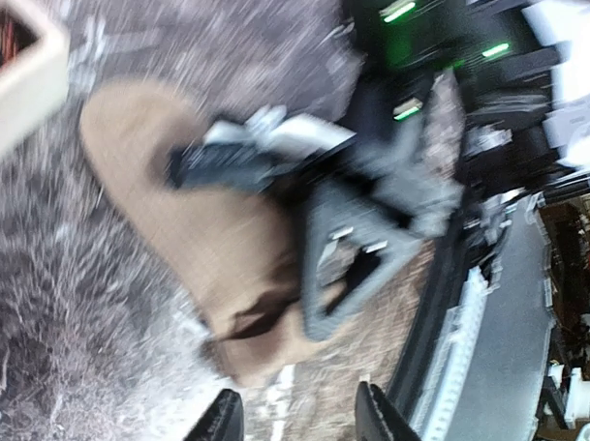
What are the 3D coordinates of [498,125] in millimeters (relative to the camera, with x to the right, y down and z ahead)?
(130, -61, 180)

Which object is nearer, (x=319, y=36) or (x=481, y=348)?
(x=319, y=36)

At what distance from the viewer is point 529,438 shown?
0.437m

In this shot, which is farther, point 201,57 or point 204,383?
point 201,57

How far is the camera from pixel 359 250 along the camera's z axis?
0.669ft

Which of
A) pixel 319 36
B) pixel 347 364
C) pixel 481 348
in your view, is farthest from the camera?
pixel 481 348

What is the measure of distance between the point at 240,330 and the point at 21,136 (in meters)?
0.171

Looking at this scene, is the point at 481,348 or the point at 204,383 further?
the point at 481,348

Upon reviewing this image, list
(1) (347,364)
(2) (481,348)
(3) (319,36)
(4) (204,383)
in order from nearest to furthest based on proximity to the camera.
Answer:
1. (4) (204,383)
2. (1) (347,364)
3. (3) (319,36)
4. (2) (481,348)

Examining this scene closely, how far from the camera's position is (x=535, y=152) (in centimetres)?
30.5

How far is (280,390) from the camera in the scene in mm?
197

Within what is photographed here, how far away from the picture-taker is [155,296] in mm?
168

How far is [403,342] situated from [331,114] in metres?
0.211

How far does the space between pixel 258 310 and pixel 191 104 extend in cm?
14.0

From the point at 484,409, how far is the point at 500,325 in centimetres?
12.1

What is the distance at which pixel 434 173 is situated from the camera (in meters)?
0.360

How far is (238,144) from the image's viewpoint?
16.2 centimetres

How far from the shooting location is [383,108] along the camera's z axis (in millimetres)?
176

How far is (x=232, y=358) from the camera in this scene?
0.174 m

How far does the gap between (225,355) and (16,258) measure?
0.418 ft

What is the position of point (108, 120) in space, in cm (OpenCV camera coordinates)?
(-10.9, -5.9, 16.8)

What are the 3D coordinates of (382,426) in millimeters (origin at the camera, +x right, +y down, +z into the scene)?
(20, 48, 65)

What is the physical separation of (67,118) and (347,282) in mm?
192
